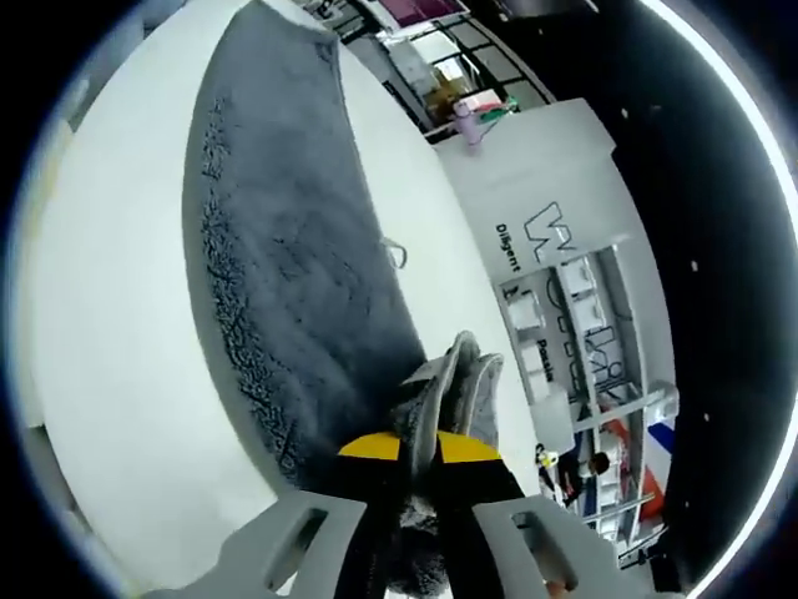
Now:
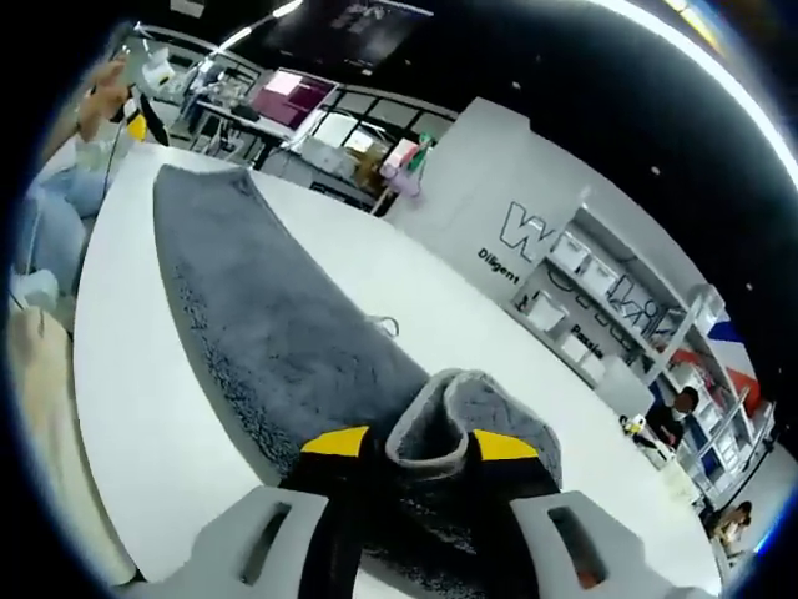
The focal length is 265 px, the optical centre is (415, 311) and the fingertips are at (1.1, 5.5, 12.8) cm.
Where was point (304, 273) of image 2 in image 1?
[346, 169]
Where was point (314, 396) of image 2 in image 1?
[301, 300]
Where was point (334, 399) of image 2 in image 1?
[320, 314]
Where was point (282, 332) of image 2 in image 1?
[298, 220]
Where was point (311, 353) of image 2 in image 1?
[316, 252]
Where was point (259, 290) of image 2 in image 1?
[295, 164]
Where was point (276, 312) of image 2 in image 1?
[302, 196]
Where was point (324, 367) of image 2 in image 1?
[323, 273]
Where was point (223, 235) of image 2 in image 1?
[285, 92]
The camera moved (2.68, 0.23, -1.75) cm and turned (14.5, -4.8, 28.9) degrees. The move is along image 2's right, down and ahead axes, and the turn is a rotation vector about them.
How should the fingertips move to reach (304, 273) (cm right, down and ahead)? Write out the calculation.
In image 1: (346, 169)
Lens distortion: too large to triangulate
Depth ~ 24.1 cm
Right of the camera ~ -10.8 cm
Down from the camera ~ -3.7 cm
From the fingertips = (right, down, depth) - fingertips = (-10.8, -3.7, 24.1) - (1.1, 5.5, 12.8) = (-11.9, -9.2, 11.3) cm
Would the fingertips close on that exact spot? no
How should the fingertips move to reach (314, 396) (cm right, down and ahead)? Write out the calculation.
In image 1: (301, 300)
Lens distortion: too large to triangulate
Depth ~ 13.3 cm
Right of the camera ~ -5.5 cm
Down from the camera ~ 4.6 cm
From the fingertips = (right, down, depth) - fingertips = (-5.5, 4.6, 13.3) - (1.1, 5.5, 12.8) = (-6.6, -0.9, 0.5) cm
Would the fingertips close on that exact spot? no
